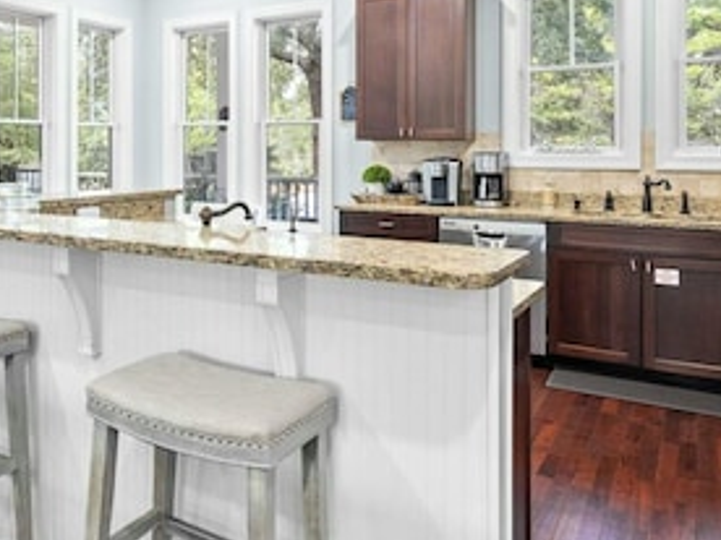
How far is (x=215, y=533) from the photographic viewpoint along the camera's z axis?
209 cm

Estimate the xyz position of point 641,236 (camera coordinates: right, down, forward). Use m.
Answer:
(1.44, -0.22, 4.58)

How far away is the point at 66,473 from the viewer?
230 cm

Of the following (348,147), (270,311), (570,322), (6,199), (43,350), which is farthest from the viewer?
(348,147)

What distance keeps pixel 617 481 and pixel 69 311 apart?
2.31m

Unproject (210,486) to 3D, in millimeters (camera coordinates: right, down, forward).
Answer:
(-411, 568, 2085)

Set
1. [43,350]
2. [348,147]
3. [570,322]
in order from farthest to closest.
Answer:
[348,147], [570,322], [43,350]

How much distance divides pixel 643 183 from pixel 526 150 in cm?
69

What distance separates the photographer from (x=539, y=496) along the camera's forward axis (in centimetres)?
328

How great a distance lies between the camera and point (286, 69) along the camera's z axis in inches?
234

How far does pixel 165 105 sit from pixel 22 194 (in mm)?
3351

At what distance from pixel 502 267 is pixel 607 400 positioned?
3009mm

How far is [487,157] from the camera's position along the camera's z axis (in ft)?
17.2

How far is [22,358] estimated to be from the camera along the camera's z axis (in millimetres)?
2274

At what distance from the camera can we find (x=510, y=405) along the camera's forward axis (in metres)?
1.88

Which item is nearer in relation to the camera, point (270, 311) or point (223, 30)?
point (270, 311)

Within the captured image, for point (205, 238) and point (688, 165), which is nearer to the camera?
point (205, 238)

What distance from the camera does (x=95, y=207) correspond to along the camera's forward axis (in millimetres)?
3902

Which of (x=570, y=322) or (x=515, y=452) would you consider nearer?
(x=515, y=452)

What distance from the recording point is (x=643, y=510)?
3238 millimetres

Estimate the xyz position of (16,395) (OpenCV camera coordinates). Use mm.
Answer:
(-1050, 392, 2238)

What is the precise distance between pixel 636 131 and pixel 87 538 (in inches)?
164

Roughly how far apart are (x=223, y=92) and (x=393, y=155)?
1.55 m
